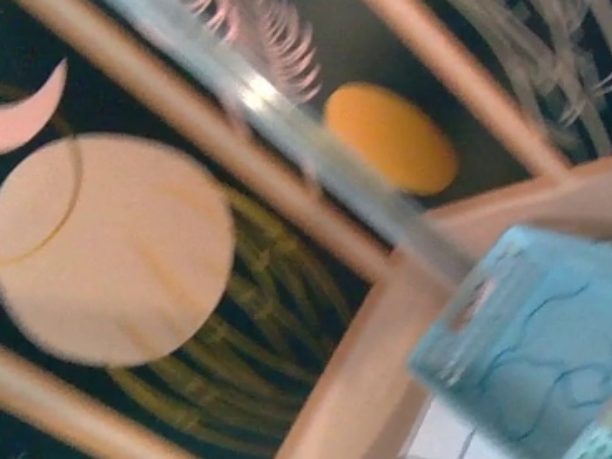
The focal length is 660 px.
Q1. Give me the depth of the spot at pixel column 526, row 40. (Unit: centimetres) Roughly is fine. Use a full sentence.
A1. The estimated depth of the spot at pixel column 526, row 40 from the camera is 56 cm.

Q2. is the spot at pixel column 296, row 113 further away than 150 cm from cam
A2. no

Q3. Next, the distance between the spot at pixel column 215, row 363 and the spot at pixel column 526, row 40. (Unit: centimetres) Roughly is fine. Use a full sentence.
A3. Between the spot at pixel column 215, row 363 and the spot at pixel column 526, row 40, the distance is 48 cm.

Q4. what is distance of the spot at pixel column 65, row 345 to the camera
(Unit: centimetres) Roughly is fine. Use a full sentence.
A4. The depth at the spot at pixel column 65, row 345 is 71 cm.

Q5. need distance the spot at pixel column 571, row 102 to the spot at pixel column 466, row 225
(Unit: centimetres) Roughly is fine. Use a full sentence.
A5. From the spot at pixel column 571, row 102 to the spot at pixel column 466, row 225 it is 29 cm.

Q6. Determine the distance from the spot at pixel column 296, row 113 to the spot at pixel column 65, row 345. (Unit: centimetres) Roughly is fine. Use a full sentence.
A6. distance from the spot at pixel column 296, row 113 to the spot at pixel column 65, row 345 is roughly 38 cm

